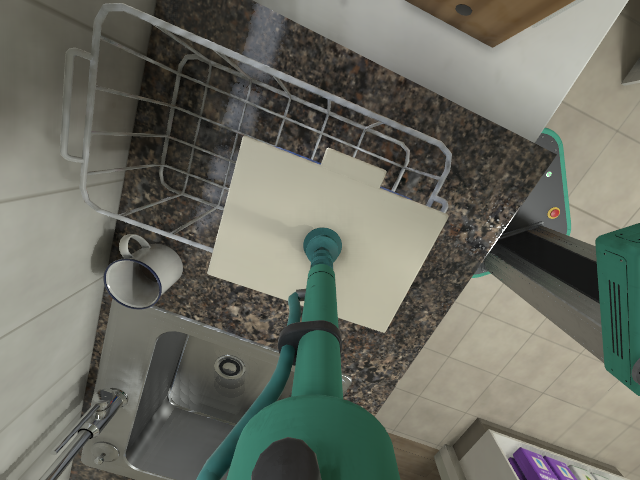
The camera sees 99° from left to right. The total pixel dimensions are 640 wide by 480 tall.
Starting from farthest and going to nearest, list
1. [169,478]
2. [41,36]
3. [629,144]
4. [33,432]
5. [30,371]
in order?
[629,144] → [169,478] → [33,432] → [30,371] → [41,36]

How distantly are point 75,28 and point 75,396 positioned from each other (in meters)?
0.68

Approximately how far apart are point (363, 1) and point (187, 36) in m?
0.30

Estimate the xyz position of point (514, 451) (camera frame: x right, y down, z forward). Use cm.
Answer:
(126.1, 137.1, 177.3)

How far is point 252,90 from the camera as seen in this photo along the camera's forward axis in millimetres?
403

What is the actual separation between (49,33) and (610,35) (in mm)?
1798

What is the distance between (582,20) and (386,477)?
25.53 inches

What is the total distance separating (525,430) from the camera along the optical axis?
1.87 metres

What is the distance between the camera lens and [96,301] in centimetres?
51.3

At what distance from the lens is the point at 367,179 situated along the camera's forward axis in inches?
8.37

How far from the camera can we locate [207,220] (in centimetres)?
47.1

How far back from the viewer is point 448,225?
46.4cm

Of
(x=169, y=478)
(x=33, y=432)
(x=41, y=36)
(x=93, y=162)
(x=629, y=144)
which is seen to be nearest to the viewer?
(x=41, y=36)

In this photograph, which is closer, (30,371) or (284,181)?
(284,181)

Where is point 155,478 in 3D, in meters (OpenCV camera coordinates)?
(-0.422, 0.612, 0.702)

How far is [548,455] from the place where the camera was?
5.834 ft

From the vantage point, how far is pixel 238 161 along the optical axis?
0.21 m

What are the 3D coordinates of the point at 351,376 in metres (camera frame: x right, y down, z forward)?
(0.067, 0.289, 0.579)

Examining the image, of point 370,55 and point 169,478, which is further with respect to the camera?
point 169,478

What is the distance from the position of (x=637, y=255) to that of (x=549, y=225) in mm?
842

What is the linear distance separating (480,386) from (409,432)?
0.59 m

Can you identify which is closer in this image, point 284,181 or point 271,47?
point 284,181

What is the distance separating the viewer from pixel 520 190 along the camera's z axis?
17.40 inches
